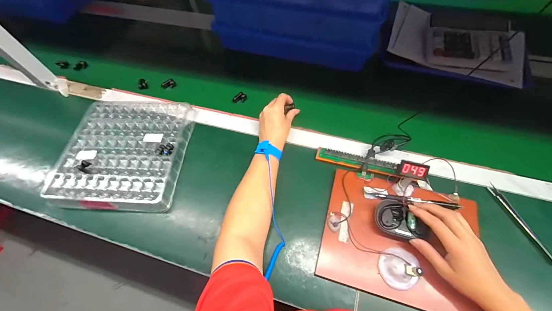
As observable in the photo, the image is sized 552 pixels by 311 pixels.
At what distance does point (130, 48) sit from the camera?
3.509 feet

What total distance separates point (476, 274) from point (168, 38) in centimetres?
137.6

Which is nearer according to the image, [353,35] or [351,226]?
[351,226]

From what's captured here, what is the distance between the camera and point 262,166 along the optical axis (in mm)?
448

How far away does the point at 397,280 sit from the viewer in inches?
14.93

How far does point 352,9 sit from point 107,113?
0.61 meters

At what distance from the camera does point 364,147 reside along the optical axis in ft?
1.70

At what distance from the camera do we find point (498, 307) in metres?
0.32

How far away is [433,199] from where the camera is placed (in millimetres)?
440

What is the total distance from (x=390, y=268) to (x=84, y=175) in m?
0.61

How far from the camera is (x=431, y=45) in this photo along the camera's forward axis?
0.59m

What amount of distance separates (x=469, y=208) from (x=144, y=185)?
607 mm

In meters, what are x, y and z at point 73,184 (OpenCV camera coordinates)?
(-0.411, 0.059, 0.487)

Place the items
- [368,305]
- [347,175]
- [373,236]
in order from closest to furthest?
[368,305] → [373,236] → [347,175]

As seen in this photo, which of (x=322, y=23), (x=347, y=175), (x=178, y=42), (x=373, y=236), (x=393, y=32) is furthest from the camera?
(x=178, y=42)

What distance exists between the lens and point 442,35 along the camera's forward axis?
58.0 cm

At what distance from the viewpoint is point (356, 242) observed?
16.35 inches

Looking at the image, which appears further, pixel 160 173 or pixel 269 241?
pixel 160 173

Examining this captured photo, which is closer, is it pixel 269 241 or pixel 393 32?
pixel 269 241

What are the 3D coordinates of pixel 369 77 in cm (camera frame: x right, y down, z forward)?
(28.9, -24.0, 74.0)

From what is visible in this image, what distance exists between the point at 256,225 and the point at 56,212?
406mm

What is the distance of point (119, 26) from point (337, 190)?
1.11 metres

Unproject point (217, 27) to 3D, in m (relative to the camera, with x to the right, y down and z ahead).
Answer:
(-0.155, -0.338, 0.636)
